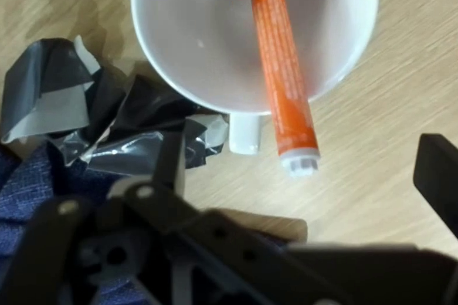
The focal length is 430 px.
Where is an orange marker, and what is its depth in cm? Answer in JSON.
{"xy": [278, 47], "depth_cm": 16.4}
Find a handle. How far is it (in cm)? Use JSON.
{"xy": [245, 135], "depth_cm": 19.2}
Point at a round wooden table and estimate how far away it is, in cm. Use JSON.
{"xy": [455, 36], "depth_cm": 25.7}
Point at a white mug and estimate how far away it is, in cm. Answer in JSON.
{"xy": [211, 17], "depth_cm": 20.5}
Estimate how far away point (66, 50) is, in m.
0.23
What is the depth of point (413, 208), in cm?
32.5
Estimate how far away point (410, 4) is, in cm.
24.8
